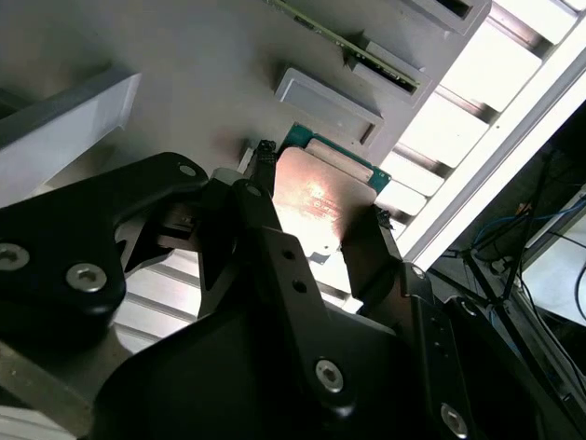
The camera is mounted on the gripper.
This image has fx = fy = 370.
* **estimated 3D distance, the surface at column 188, row 283 to the surface at column 485, row 103:** 9 inches
* **the surface at column 416, row 119 camera distance:** 8 inches
* **more distant: the surface at column 340, row 77 or the surface at column 188, row 283:** the surface at column 188, row 283
* **extra depth of the surface at column 485, row 103 over the surface at column 237, row 189:** 4 inches
* **the surface at column 420, row 85 observed depth:** 7 inches
